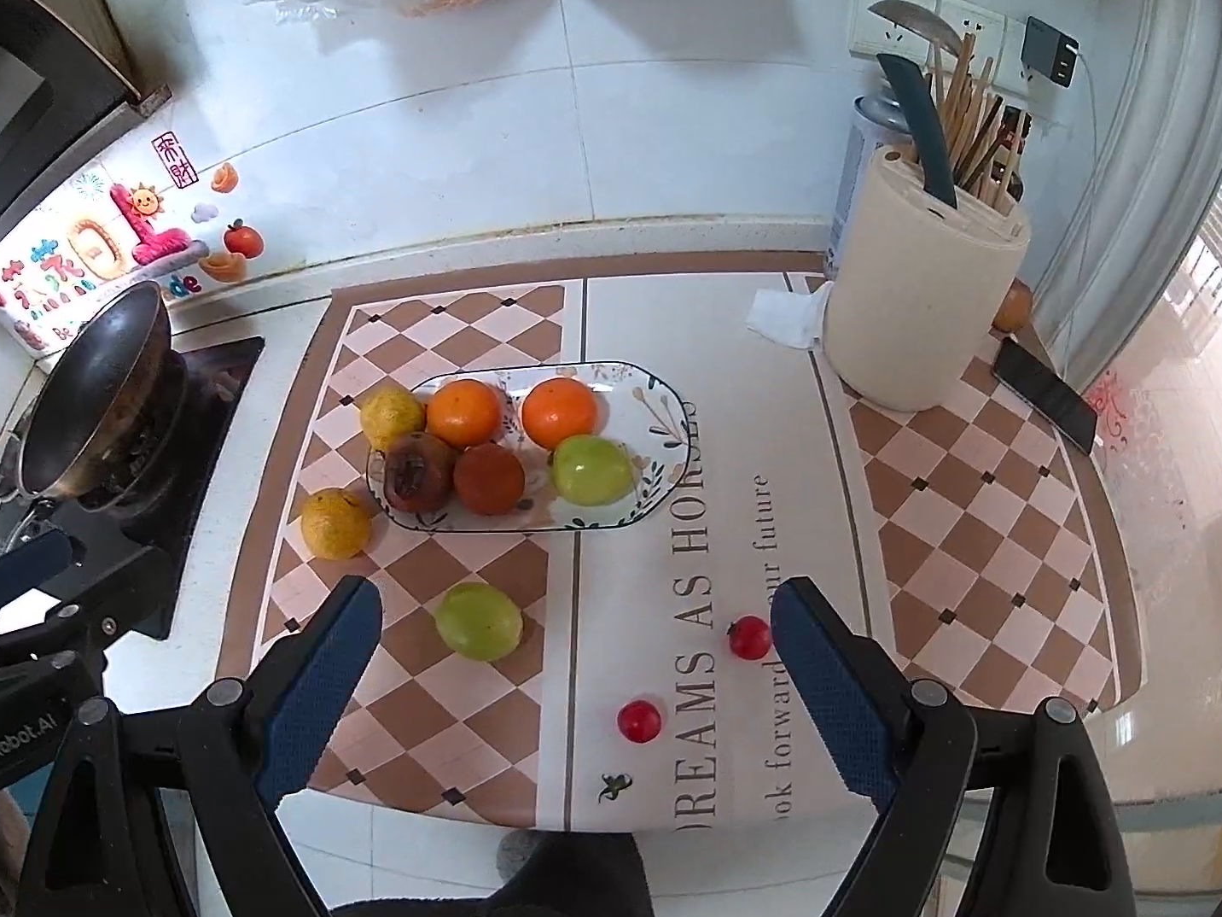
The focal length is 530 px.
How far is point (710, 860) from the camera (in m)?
0.818
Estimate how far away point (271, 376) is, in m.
0.568
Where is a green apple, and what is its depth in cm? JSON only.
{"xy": [480, 621], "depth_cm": 34.3}
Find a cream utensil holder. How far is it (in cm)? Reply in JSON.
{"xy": [919, 318], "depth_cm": 34.6}
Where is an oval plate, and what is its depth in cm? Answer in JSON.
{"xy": [663, 438], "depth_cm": 43.7}
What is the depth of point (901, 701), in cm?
6.6
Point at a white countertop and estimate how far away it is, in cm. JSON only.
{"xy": [279, 338], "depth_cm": 60.4}
